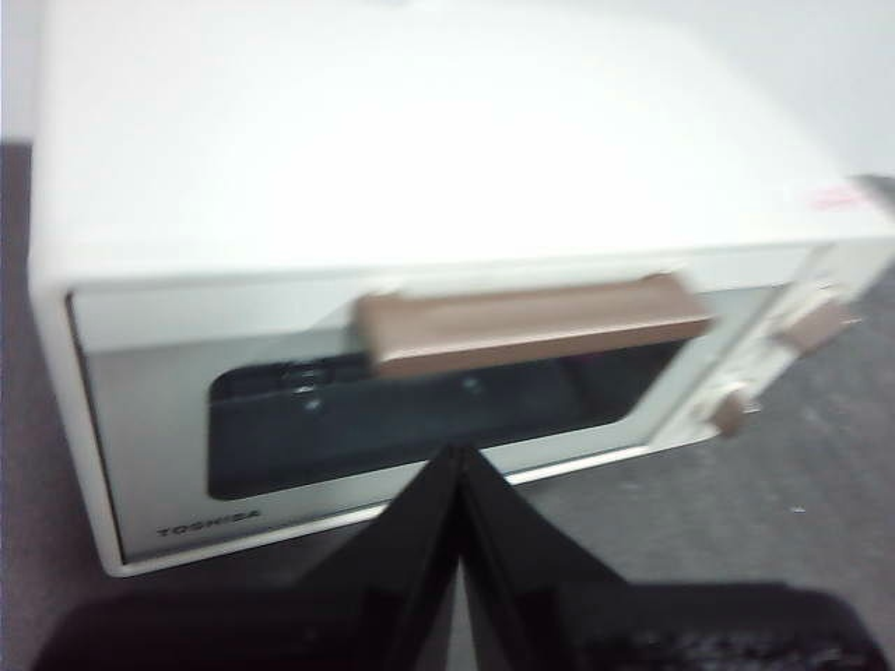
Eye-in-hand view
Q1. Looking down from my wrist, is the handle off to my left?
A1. No

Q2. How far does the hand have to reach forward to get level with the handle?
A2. 9.1 cm

